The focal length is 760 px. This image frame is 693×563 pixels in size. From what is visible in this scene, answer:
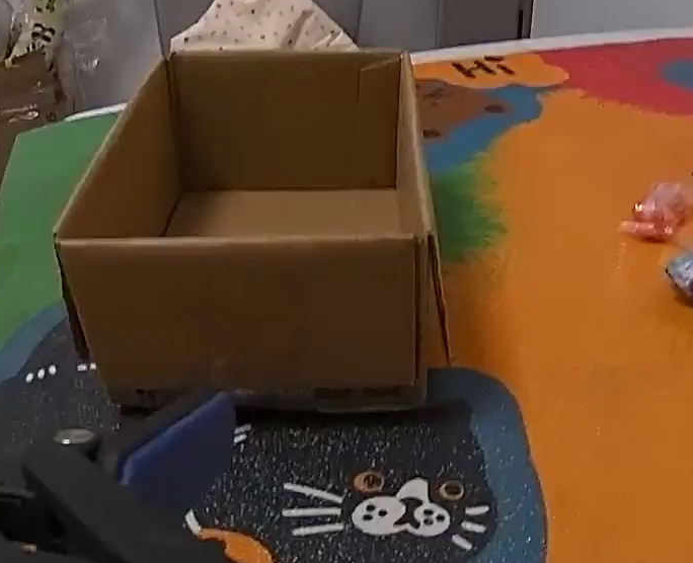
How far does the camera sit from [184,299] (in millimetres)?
305

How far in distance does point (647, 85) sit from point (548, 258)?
313mm

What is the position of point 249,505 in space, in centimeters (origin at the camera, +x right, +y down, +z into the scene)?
(-4.3, 9.5, 31.3)

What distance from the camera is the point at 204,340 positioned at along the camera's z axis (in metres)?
0.318

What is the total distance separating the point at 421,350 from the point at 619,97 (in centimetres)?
42.0

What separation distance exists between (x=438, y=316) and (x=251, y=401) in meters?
0.093

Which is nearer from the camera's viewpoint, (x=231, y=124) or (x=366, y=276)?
(x=366, y=276)

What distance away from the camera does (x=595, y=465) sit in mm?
315

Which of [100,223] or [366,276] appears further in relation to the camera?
[100,223]

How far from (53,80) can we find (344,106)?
1475mm

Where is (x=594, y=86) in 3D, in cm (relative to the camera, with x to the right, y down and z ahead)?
(22.4, -17.8, 64.8)

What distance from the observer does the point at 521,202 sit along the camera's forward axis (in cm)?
49.5

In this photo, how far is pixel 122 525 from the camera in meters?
0.079

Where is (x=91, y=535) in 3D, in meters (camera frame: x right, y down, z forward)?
(-0.029, 0.028, 0.079)

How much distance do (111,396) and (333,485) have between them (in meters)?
0.113

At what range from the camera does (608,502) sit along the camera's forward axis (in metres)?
0.299

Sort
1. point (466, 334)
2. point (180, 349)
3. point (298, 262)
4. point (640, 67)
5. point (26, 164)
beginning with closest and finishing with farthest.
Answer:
point (298, 262) → point (180, 349) → point (466, 334) → point (26, 164) → point (640, 67)

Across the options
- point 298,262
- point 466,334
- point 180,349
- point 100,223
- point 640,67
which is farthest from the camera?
point 640,67

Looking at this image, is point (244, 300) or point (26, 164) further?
point (26, 164)

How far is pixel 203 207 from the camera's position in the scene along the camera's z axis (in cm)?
48.8

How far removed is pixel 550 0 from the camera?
209.1 centimetres

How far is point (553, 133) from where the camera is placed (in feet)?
1.881

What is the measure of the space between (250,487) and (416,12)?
0.979 metres
